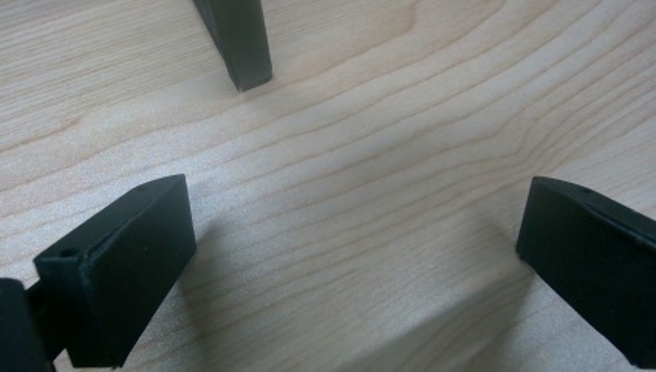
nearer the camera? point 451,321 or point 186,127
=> Going with point 451,321.
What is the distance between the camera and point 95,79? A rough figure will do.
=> 15 centimetres from the camera.
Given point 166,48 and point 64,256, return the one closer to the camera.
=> Point 64,256, by the look of it.
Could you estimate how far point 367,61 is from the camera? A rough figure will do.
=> About 17 centimetres from the camera.
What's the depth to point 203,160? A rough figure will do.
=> It's 14 centimetres away.
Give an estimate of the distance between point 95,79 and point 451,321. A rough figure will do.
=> About 18 centimetres, straight-line.
